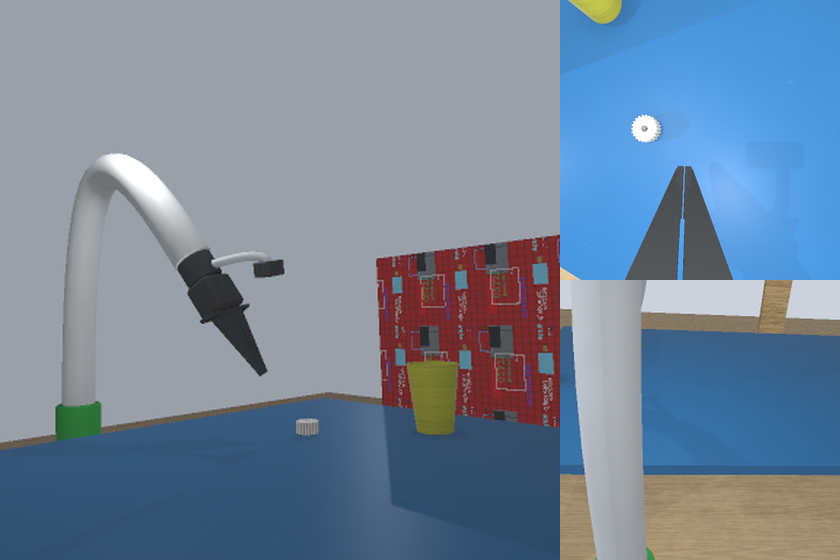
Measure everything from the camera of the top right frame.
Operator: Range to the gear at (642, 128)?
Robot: 0.236 m
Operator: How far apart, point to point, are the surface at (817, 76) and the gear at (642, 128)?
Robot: 0.239 m
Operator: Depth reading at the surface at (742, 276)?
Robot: 0.245 m
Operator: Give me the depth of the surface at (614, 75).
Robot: 0.255 m
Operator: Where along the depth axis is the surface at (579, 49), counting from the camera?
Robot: 0.258 m
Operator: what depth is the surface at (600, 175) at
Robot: 0.256 m
